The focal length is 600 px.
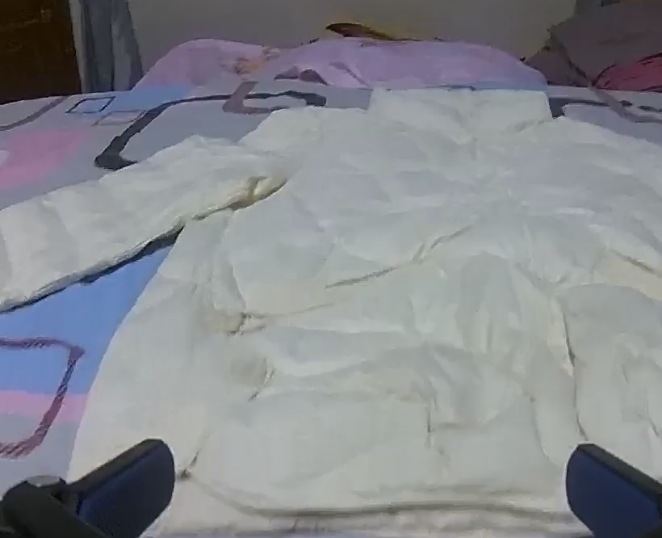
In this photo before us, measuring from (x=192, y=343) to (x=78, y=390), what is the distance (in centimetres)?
8.3

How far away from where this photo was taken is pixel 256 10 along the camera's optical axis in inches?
82.99

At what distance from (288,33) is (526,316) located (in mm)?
2029

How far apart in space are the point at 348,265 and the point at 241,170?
7.10 inches

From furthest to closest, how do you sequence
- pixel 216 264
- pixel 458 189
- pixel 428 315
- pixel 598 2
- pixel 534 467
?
pixel 598 2 > pixel 458 189 > pixel 216 264 > pixel 428 315 > pixel 534 467

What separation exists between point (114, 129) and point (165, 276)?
1.433 ft

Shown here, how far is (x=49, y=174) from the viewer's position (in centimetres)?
65.6

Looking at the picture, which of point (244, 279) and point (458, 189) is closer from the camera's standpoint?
point (244, 279)

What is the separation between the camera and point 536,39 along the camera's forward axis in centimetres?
208.8

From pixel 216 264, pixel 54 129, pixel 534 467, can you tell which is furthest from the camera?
pixel 54 129

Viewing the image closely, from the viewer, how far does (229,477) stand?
27.7 cm

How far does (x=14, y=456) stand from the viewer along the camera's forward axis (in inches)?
12.17

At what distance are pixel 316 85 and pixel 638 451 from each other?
750mm

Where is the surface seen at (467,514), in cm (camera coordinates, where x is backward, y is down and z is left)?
(-25.9, 11.4, -6.3)

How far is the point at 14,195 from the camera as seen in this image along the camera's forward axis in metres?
0.612

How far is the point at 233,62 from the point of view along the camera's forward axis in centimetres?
139.7

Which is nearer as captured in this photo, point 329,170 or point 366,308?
point 366,308

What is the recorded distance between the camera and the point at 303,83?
904 millimetres

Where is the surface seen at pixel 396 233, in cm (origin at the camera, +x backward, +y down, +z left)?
(-45.4, -2.7, -4.9)

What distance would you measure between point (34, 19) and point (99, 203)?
204.1cm

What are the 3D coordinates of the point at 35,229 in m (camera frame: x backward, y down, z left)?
(-0.502, -0.038, 0.268)

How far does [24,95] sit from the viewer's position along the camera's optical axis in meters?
2.216

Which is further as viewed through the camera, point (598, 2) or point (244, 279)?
point (598, 2)
